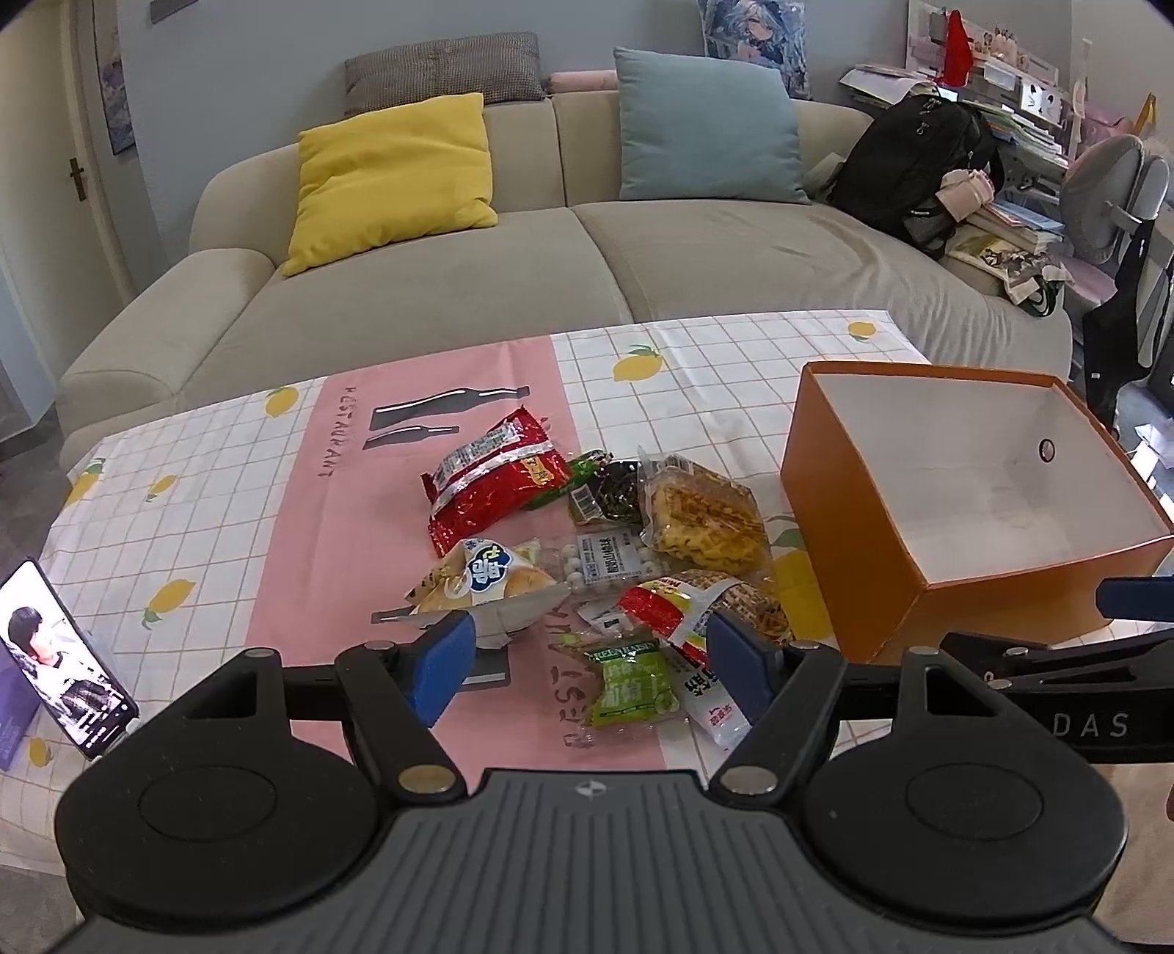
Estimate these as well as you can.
If I'm looking through this camera, how far away is the red snack bag at pixel (x=486, y=478)? Give it in m. A rough figure will do.
0.42
How long is the red snack bag at pixel (x=486, y=478) at its longest point? Give it in m. A rough figure will do.
0.11
